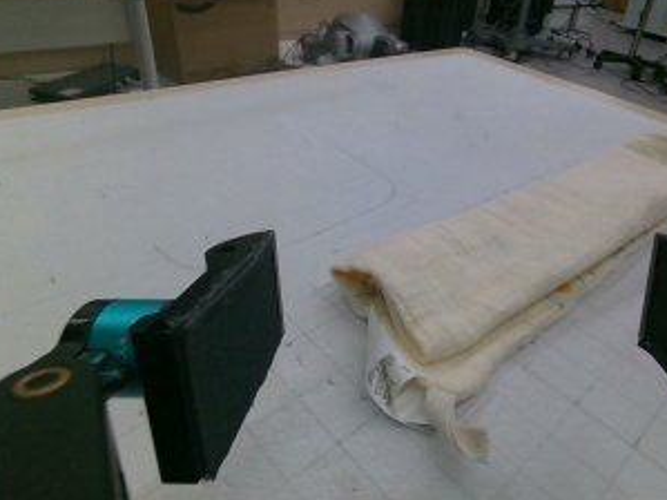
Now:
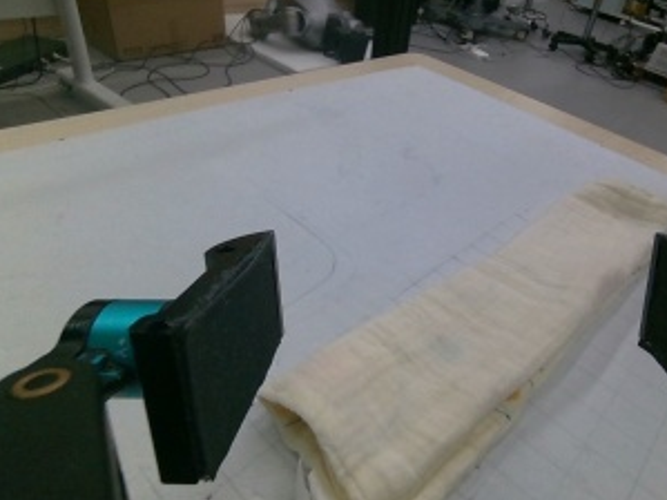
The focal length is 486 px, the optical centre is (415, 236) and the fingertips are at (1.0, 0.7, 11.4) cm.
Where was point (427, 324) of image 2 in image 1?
[483, 228]
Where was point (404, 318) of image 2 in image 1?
[462, 222]
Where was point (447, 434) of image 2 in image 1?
[504, 304]
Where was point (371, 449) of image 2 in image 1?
[434, 309]
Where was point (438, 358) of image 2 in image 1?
[494, 251]
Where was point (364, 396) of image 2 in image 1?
[427, 272]
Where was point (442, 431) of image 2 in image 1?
[500, 302]
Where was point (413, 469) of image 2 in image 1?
[474, 329]
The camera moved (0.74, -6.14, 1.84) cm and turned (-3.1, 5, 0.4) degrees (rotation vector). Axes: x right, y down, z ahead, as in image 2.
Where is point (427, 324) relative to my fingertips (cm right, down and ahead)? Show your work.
In image 1: (483, 228)
Lens distortion: small
Corrected for the turn = (483, 228) rotated by (3.1, -5, -0.4) degrees = (440, 201)
Shift in y = 201 - 324 = -123 px
Pixels from centre = 201 - 236 = -35 px
Depth = (focal length * move down - pixels from centre * move ahead) / shift = (486 * (-6.14) - (-35) * 1.84) / (-123) = (-2984.04 - (-64.4)) / (-123) = -2919.64 / (-123) = 23.7 cm
Right of the camera = (x - centre x) * depth / focal length = (427 - 415) * 23.7 / 486 = 0.6 cm
Down from the camera = (y - centre y) * depth / focal length = (324 - 236) * 23.7 / 486 = 4.3 cm
Offset = (right, down, depth) - fingertips = (0.6, 4.3, 23.7) - (1.0, 0.7, 11.4) = (-0.4, 3.6, 12.3) cm
Would closing now pinch that exact spot? no
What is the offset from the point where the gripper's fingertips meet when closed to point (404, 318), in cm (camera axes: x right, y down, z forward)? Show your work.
In image 1: (462, 222)
Lens distortion: small
Corrected for the turn = (462, 222) rotated by (3.1, -5, -0.4) degrees = (419, 196)
Shift in y = 196 - 318 = -122 px
Pixels from centre = 196 - 236 = -40 px
Depth = (focal length * move down - pixels from centre * move ahead) / shift = (486 * (-6.14) - (-40) * 1.84) / (-122) = (-2984.04 - (-73.6)) / (-122) = -2910.44 / (-122) = 23.9 cm
Right of the camera = (x - centre x) * depth / focal length = (404 - 415) * 23.9 / 486 = -0.5 cm
Down from the camera = (y - centre y) * depth / focal length = (318 - 236) * 23.9 / 486 = 4.0 cm
Offset = (right, down, depth) - fingertips = (-0.5, 4.0, 23.9) - (1.0, 0.7, 11.4) = (-1.5, 3.3, 12.5) cm
Would closing now pinch that exact spot? no
